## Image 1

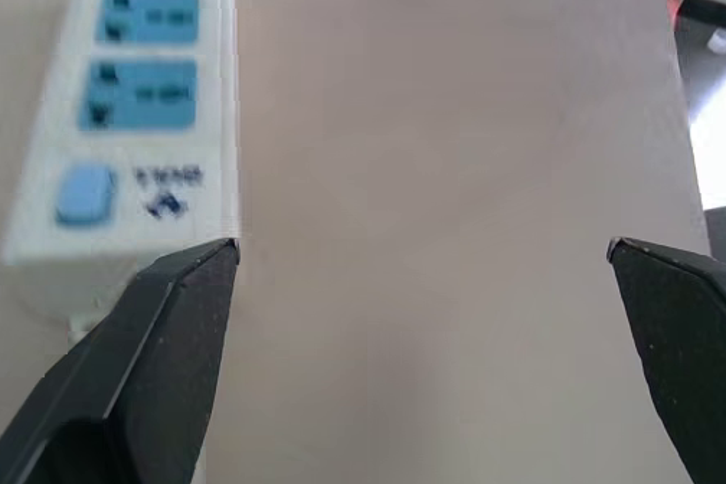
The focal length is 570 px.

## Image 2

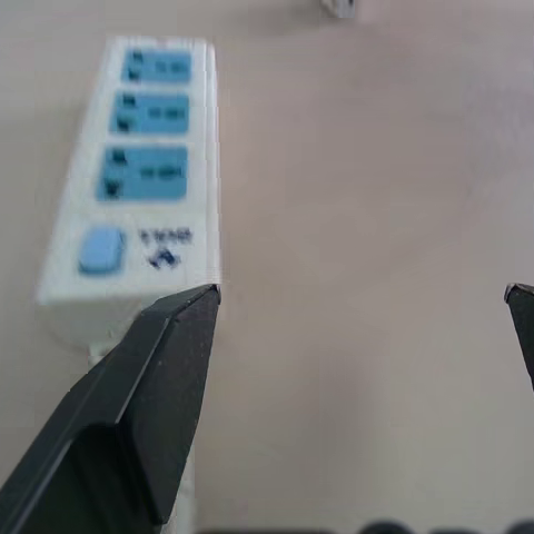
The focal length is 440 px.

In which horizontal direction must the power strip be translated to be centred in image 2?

Right.

